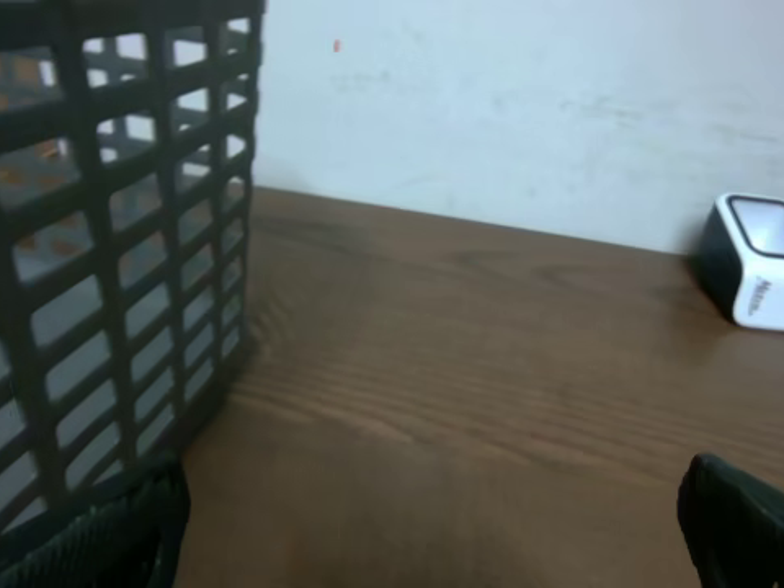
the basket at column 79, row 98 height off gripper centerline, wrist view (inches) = up: 2.2
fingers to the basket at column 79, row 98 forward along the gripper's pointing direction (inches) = 3.3
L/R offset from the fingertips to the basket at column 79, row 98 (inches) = left: 3.8
